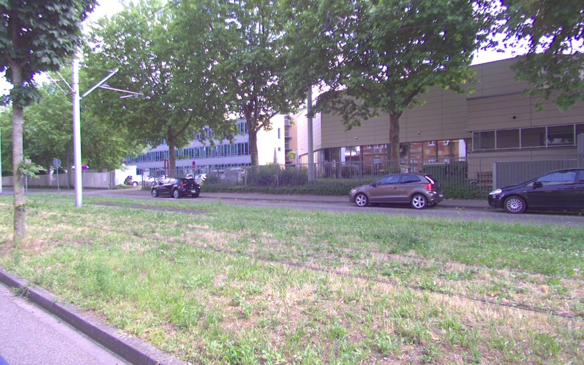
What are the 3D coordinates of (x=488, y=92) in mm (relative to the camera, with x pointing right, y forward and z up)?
(12520, 23595, 5601)

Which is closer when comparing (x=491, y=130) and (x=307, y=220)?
(x=307, y=220)

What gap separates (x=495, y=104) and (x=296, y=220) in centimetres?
1487

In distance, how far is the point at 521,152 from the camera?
62.0 feet

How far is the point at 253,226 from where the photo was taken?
30.8ft

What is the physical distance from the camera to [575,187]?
11556 mm

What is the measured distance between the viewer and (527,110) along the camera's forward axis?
18.7m

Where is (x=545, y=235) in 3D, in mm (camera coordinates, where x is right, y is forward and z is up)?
(5278, 7839, -1074)

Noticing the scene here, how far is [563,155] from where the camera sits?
1793cm

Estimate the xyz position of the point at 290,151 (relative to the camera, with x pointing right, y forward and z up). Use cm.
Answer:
(-31, 6452, 545)

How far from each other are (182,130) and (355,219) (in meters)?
27.1

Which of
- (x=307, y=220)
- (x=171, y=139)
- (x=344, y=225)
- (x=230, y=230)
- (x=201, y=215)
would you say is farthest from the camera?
(x=171, y=139)

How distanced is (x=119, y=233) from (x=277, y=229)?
401 cm

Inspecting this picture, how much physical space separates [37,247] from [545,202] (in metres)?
14.2

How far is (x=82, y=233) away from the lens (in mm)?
8421

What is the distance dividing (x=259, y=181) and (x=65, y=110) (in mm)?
27343

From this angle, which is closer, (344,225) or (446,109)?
(344,225)

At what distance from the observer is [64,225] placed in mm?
10058

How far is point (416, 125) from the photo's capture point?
2628cm

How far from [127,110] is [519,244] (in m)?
31.7

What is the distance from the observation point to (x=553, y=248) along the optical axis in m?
6.39

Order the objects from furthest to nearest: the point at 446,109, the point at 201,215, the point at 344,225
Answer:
1. the point at 446,109
2. the point at 201,215
3. the point at 344,225
